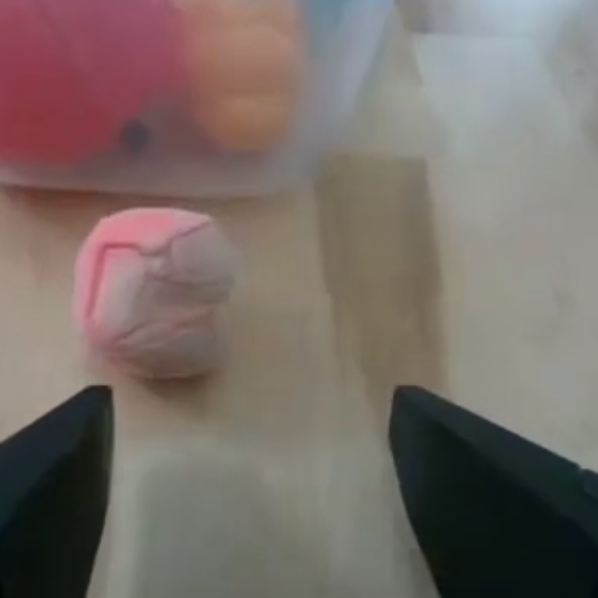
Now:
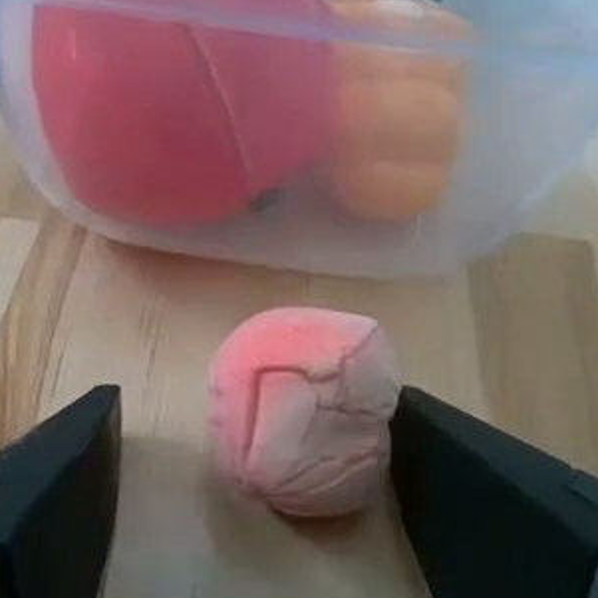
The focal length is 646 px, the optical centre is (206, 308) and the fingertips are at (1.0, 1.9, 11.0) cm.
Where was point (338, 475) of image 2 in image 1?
[167, 336]
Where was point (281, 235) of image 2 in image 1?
[154, 169]
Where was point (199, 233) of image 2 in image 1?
[77, 170]
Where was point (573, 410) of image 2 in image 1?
[401, 297]
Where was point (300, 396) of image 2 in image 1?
[133, 267]
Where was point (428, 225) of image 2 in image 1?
[279, 150]
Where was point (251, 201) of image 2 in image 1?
[118, 137]
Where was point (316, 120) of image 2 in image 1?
[160, 57]
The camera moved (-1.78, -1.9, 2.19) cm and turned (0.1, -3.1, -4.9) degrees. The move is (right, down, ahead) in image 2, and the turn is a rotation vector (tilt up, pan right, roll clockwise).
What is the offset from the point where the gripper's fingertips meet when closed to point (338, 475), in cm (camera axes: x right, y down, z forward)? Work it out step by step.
In image 1: (167, 336)
Lens distortion: small
Without the rotation = (167, 336) rotated by (-0.1, 3.1, 4.9) degrees = (200, 335)
Parallax in y = 335 - 475 = -140 px
Pixels from centre = 335 - 308 = 27 px
Depth = (focal length * move down - pixels from centre * move ahead) / parallax = (646 * (-1.9) - 27 * 2.19) / (-140) = (-1227.4 - 59.13) / (-140) = -1286.53 / (-140) = 9.2 cm
Right of the camera = (x - centre x) * depth / focal length = (338 - 206) * 9.2 / 646 = 1.9 cm
Down from the camera = (y - centre y) * depth / focal length = (475 - 308) * 9.2 / 646 = 2.4 cm
Offset = (right, down, depth) - fingertips = (1.9, 2.4, 9.2) - (1.0, 1.9, 11.0) = (0.9, 0.5, -1.8) cm
Between the fingers? yes
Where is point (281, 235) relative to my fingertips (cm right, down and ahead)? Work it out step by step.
In image 1: (154, 169)
Lens distortion: small
Without the rotation = (154, 169) rotated by (-0.1, 3.1, 4.9) degrees = (201, 168)
Parallax in x = 201 - 281 = -80 px
Pixels from centre = 201 - 206 = -5 px
Depth = (focal length * move right - pixels from centre * move ahead) / parallax = (646 * (-1.78) - (-5) * 2.19) / (-80) = (-1149.88 - (-10.95)) / (-80) = -1138.93 / (-80) = 14.2 cm
Right of the camera = (x - centre x) * depth / focal length = (281 - 206) * 14.2 / 646 = 1.6 cm
Down from the camera = (y - centre y) * depth / focal length = (235 - 308) * 14.2 / 646 = -1.6 cm
Offset = (right, down, depth) - fingertips = (1.6, -1.6, 14.2) - (1.0, 1.9, 11.0) = (0.6, -3.5, 3.2) cm
Between the fingers? no
